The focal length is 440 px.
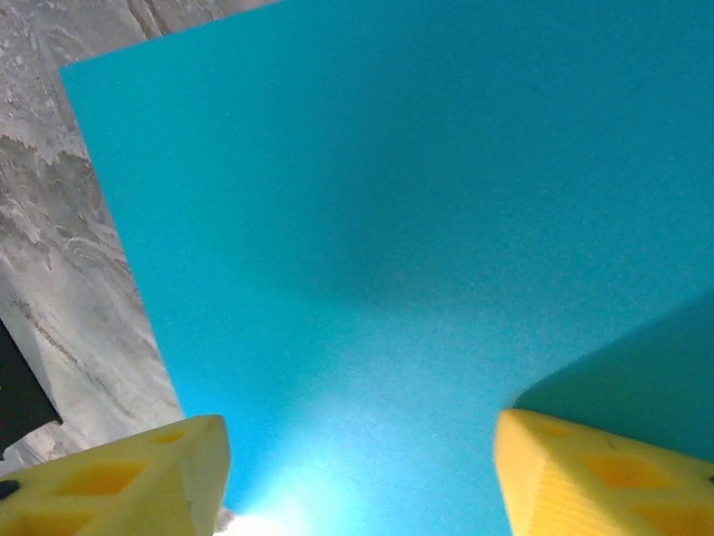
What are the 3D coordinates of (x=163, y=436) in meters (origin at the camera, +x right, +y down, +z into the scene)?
(-0.036, 0.031, 0.080)

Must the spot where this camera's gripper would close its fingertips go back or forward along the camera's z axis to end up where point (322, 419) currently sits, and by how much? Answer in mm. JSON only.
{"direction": "forward", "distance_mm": 38}

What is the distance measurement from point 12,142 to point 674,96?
0.744ft

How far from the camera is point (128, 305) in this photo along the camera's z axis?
0.179 m

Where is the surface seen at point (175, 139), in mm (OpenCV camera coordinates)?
(-49, -35, 117)

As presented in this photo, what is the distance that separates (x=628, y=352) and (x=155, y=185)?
0.420ft

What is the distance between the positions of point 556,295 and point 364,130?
46mm

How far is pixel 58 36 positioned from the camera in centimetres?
13.1

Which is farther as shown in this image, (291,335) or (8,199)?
(8,199)

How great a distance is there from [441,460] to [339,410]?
0.031 m

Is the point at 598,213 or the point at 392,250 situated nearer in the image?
the point at 598,213

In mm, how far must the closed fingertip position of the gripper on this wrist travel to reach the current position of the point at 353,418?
30

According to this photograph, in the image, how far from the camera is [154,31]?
4.18 inches

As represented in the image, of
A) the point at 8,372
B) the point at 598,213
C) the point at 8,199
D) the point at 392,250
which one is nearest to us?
the point at 598,213

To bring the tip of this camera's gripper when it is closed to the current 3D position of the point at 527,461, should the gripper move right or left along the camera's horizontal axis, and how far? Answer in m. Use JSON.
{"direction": "right", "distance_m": 0.030}

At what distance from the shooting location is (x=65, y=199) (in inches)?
6.86

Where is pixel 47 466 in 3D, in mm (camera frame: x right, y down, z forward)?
(-50, 32, 69)

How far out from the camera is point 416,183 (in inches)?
3.23

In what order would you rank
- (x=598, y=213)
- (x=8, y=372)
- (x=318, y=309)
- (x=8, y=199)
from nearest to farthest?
1. (x=598, y=213)
2. (x=318, y=309)
3. (x=8, y=199)
4. (x=8, y=372)

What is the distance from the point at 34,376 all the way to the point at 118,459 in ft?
1.105

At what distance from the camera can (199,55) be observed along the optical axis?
10.0 centimetres

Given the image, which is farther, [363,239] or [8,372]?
[8,372]

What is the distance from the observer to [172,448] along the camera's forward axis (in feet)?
0.243

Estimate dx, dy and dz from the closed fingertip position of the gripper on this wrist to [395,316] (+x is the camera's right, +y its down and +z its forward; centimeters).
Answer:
(0.7, -2.5, 0.5)

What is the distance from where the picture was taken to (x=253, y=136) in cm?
10.1

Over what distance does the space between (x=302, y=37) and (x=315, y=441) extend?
0.114m

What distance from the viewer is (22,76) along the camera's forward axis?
0.504 feet
